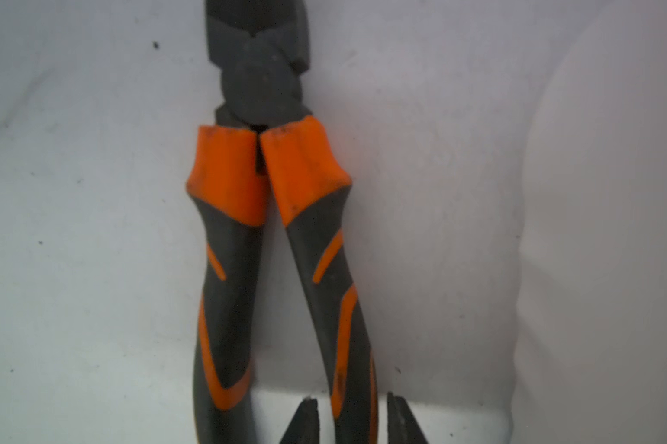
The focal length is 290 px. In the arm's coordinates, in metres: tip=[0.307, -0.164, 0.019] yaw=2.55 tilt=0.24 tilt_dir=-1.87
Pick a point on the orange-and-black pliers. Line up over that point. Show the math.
Orange-and-black pliers: pixel (263, 149)
Where the gripper would land: (346, 409)
Error right in the picture ≈ -0.018 m
Error up in the picture ≈ 0.076 m
Picture right, in the arm's axes = (cos(yaw), sin(yaw)) = (cos(2.55), sin(2.55)) = (-0.830, 0.558)
Picture up, in the arm's axes = (-sin(yaw), cos(yaw)) = (-0.558, -0.830)
Move = error right × picture right + error up × picture up = -0.018 × (-0.830, 0.558) + 0.076 × (-0.558, -0.830) = (-0.027, -0.073) m
Goal = tip + move = (0.307, -0.164) + (-0.027, -0.073) = (0.280, -0.237) m
Distance to move = √((-0.027)² + (-0.073)²) = 0.078 m
Lined up before the move (within 0.02 m)? 0.078 ≥ 0.02, so no
